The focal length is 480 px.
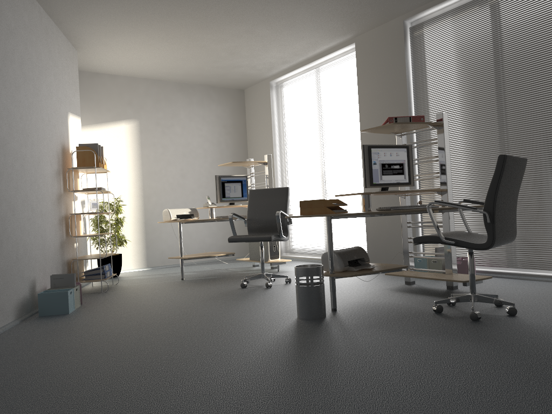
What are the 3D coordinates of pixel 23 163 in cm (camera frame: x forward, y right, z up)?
(416, -220, 38)

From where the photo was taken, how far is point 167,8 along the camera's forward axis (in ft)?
16.6

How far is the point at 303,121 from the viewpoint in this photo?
7.50m

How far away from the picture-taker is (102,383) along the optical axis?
2.27m

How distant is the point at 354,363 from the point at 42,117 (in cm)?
394

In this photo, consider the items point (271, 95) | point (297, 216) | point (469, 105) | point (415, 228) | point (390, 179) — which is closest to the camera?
point (297, 216)

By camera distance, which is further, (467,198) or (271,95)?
(271,95)

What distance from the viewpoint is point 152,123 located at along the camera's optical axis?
24.8 feet

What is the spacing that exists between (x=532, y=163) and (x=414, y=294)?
1741 millimetres

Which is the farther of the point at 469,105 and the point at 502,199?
the point at 469,105

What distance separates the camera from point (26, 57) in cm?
436

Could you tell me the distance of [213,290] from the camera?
16.2 ft

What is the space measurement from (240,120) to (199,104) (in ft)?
2.67

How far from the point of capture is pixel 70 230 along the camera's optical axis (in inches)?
215

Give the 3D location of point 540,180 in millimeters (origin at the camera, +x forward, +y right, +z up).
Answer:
(4452, 2463, 244)

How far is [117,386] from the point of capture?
2226 millimetres

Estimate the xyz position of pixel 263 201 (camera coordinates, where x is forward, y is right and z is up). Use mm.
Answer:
(5396, -143, 58)

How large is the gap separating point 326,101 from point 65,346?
16.5 feet

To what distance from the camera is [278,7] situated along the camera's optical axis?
5203mm

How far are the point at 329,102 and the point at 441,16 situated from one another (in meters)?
1.96

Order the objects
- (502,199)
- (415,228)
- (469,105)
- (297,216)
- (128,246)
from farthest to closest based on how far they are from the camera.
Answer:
(128,246), (415,228), (469,105), (297,216), (502,199)

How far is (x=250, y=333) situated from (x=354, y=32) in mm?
4412

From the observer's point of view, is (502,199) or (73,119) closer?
(502,199)
